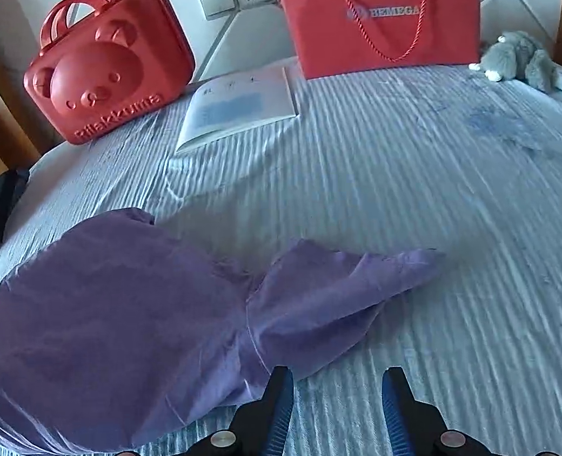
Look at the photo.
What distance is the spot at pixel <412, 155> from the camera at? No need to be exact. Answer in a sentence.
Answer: Along the camera's viewing axis, the spot at pixel <412, 155> is 0.31 m out.
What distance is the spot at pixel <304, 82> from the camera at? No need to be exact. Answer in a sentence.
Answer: Along the camera's viewing axis, the spot at pixel <304, 82> is 0.48 m out.
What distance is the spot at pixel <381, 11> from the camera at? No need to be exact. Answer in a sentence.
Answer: Along the camera's viewing axis, the spot at pixel <381, 11> is 0.37 m out.
